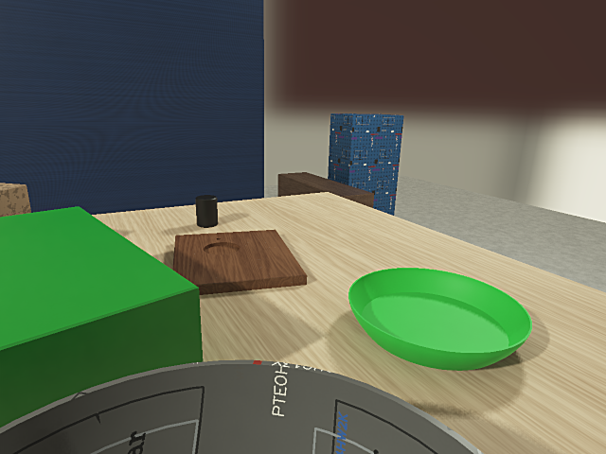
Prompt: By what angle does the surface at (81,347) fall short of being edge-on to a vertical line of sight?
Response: 0 deg

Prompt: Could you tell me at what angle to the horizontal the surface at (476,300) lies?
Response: 54 deg

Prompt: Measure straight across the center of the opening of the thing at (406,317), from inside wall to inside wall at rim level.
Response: 111mm

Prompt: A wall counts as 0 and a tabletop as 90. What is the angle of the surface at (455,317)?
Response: 90 deg

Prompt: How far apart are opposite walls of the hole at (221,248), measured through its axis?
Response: 34mm

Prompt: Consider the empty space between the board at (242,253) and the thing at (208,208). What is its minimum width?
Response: 47mm

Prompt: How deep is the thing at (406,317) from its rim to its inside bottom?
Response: 16mm

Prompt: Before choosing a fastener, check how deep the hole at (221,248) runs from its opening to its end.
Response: 3mm

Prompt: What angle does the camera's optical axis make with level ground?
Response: 17 deg

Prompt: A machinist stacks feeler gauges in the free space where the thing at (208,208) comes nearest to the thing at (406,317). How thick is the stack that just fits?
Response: 228mm

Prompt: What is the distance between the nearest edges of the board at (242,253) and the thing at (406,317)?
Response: 48mm

